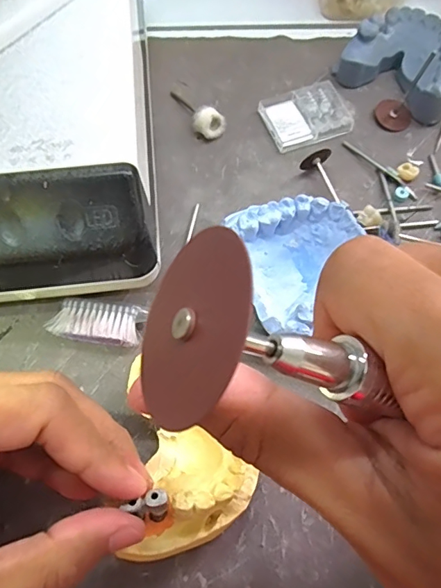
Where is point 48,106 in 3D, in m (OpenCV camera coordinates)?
(-0.067, -0.073, 0.189)

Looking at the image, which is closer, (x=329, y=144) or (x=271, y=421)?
(x=271, y=421)

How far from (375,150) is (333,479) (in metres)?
0.21

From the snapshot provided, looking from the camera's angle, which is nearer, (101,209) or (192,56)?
(101,209)

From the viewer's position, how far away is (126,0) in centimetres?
21.9

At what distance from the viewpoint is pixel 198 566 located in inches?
7.09

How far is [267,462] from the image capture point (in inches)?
3.93

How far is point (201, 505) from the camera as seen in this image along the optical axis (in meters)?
0.16

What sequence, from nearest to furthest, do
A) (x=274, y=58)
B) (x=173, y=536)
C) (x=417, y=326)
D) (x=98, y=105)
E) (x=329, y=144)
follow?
1. (x=417, y=326)
2. (x=173, y=536)
3. (x=98, y=105)
4. (x=329, y=144)
5. (x=274, y=58)

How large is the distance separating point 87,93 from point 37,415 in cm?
12.9

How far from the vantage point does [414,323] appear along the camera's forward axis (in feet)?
0.27

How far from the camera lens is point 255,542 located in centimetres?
18.3

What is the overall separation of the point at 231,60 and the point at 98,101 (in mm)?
134

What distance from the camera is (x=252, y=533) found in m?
0.18

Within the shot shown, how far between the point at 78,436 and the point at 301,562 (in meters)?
0.10

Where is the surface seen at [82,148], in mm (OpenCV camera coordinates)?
(-52, -55, 182)

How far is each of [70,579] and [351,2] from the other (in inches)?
13.34

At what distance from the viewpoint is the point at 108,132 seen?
187mm

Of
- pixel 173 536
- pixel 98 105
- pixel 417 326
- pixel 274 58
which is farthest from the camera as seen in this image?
pixel 274 58

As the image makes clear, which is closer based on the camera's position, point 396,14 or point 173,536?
point 173,536

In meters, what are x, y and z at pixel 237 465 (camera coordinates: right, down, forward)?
(0.006, 0.062, 0.169)

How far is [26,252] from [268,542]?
0.15m

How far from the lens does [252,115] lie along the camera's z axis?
0.28 metres
